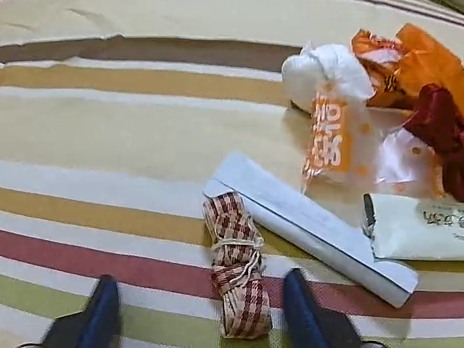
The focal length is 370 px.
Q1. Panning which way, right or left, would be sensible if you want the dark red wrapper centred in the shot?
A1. right

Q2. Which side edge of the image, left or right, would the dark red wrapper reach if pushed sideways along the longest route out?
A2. left

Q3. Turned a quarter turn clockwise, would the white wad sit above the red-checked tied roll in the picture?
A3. no

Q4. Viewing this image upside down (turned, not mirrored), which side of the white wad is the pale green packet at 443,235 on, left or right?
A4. left

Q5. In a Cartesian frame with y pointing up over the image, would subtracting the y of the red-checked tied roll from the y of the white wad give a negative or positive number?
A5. positive

